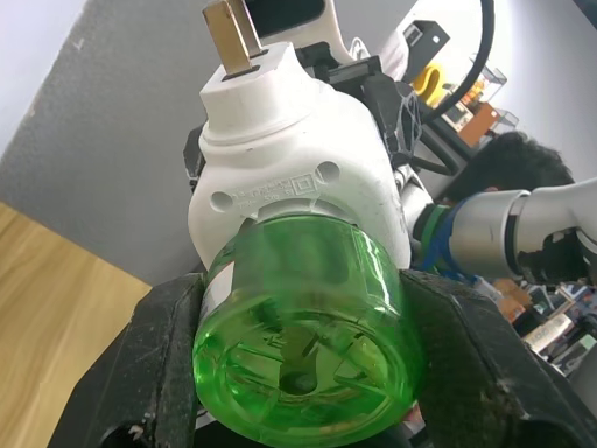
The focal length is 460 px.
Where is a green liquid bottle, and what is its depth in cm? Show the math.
Location: (308, 357)
Edges: (264, 221), (331, 446)
Size in pixels = sqrt((331 - 264)**2 + (446 - 221)**2) = 235 px
Real size ~ 4.5 cm
Distance = focal length * real size / size in pixels = 460 * 4.5 / 235 = 8.8 cm
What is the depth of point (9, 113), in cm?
62.0
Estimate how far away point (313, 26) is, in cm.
20.1
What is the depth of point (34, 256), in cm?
50.7
